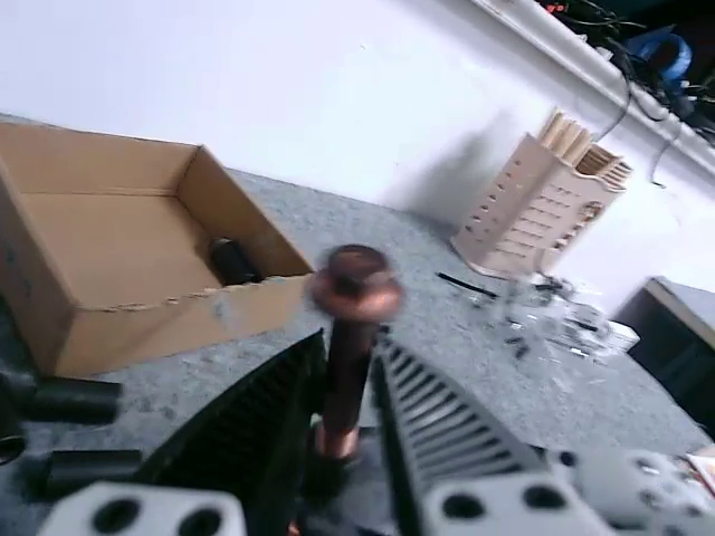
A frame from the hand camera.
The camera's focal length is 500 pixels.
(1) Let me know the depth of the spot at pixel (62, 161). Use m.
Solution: The spot at pixel (62, 161) sits about 0.332 m away.
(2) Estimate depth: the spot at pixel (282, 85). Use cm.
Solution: The camera is 48.6 cm from the spot at pixel (282, 85).
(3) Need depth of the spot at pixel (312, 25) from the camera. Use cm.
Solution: Looks like 46.1 cm.
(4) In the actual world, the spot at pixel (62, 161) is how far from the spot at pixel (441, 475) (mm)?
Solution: approx 341 mm
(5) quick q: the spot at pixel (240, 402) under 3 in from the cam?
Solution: no
